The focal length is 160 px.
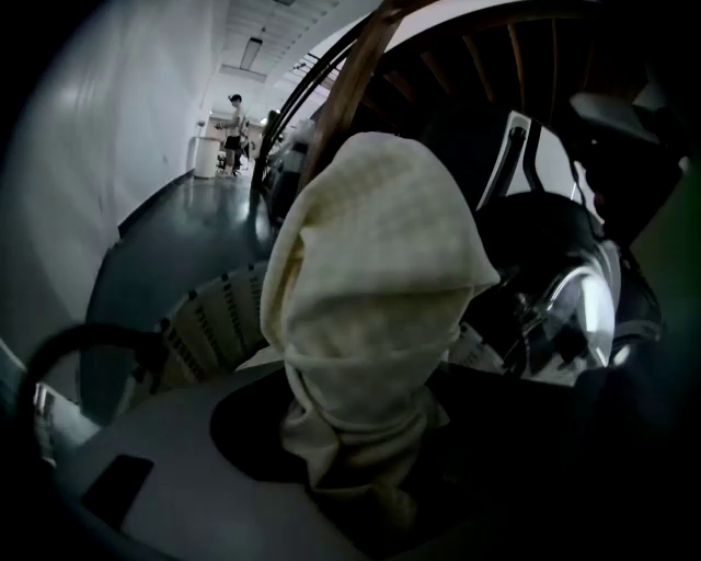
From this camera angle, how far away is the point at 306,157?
0.99 metres

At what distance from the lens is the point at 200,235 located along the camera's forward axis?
80.1 centimetres

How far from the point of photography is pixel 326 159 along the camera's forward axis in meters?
0.86

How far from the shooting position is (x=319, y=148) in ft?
2.65

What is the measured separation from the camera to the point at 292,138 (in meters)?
1.01

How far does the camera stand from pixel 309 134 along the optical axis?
3.209 feet

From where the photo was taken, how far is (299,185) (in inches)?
38.90

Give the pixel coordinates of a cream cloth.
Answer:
(371, 274)
